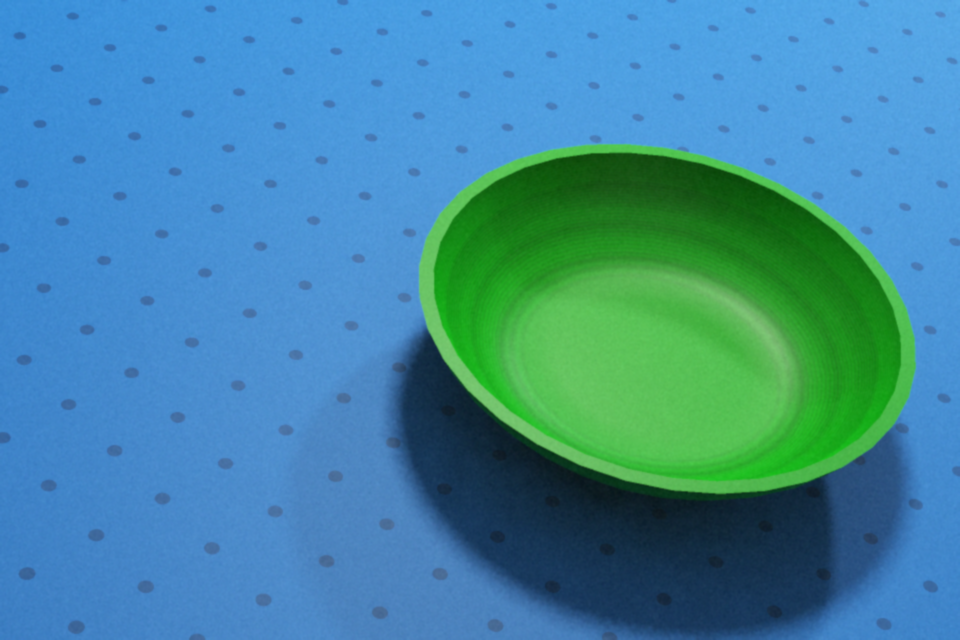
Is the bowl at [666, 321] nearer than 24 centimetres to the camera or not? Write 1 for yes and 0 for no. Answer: 0
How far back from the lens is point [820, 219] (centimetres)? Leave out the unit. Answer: 42.9
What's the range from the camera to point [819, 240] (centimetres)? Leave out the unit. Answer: 42.9
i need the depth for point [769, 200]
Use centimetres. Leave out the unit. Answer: 43.5
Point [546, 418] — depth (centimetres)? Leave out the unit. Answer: 39.7
